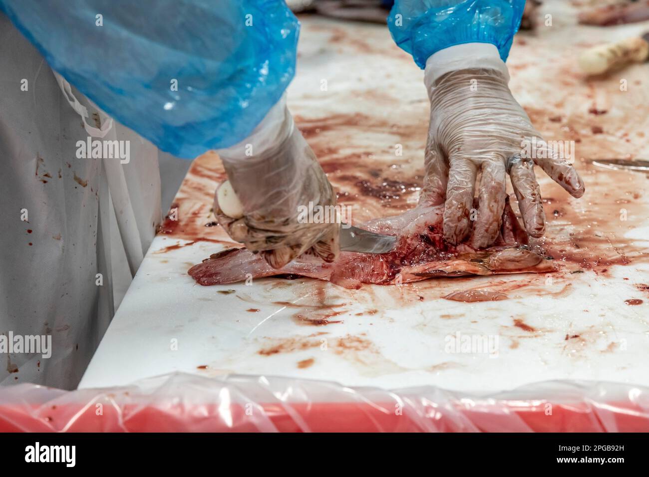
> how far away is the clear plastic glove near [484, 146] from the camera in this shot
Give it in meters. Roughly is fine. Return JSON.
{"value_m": 0.98}
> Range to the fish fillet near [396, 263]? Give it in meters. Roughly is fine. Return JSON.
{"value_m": 0.96}
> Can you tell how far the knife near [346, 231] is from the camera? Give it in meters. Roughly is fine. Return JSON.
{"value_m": 0.92}
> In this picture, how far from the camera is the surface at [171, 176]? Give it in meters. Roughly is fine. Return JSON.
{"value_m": 1.29}
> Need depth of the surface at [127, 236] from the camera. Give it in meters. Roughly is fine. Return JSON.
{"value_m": 1.01}
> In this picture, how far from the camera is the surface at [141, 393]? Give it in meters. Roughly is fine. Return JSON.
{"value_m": 0.76}
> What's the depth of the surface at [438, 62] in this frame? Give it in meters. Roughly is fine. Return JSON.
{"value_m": 1.04}
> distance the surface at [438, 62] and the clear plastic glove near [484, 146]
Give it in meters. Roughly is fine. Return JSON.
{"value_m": 0.12}
